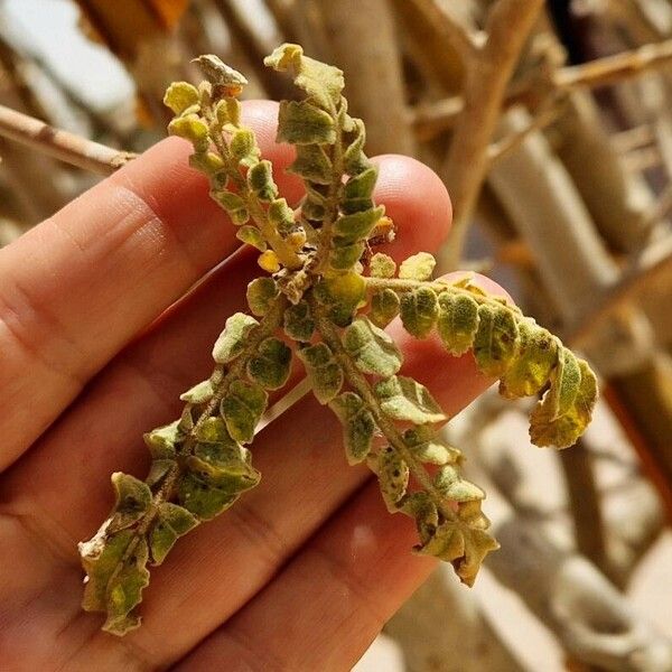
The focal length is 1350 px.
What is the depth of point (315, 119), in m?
0.14
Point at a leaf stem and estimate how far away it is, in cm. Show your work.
Location: (376, 409)
Edges: (309, 299), (450, 519)
Size in pixels = sqrt((450 - 309)**2 + (519 - 299)**2) = 261 px
True size ~ 2.9 cm
Distance from the camera = focal length * true size / size in pixels = 1350 * 2.9 / 261 = 15.0 cm
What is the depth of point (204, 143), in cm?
14.0
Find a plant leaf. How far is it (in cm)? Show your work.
Location: (560, 414)
Edges: (543, 445), (588, 366)
Size in pixels = sqrt((588 - 543)**2 + (445 - 366)**2) = 91 px
True size ~ 1.0 cm
Distance from the camera = focal length * true size / size in pixels = 1350 * 1.0 / 91 = 14.8 cm
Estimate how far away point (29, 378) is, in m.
0.17
